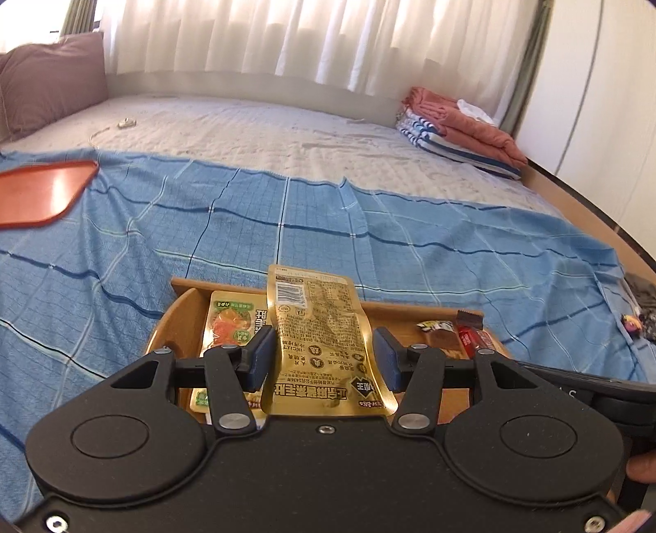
The distance from the camera to the spot at pixel [517, 186] is 114.9 cm.
The distance from the camera to the spot at pixel [284, 78] is 125.0 cm.
The distance from the camera to the spot at pixel [208, 126] is 85.6 cm.
The distance from the camera to the gold pouch @ [324, 340] is 14.7 cm.
The distance from the camera to the spot at pixel [267, 153] is 73.2 cm.
The distance from the camera to the spot at pixel [133, 194] is 43.3 cm.
A straight line from the spot at pixel [501, 173] to the gold pouch @ [324, 340] would be 139.8 cm long.
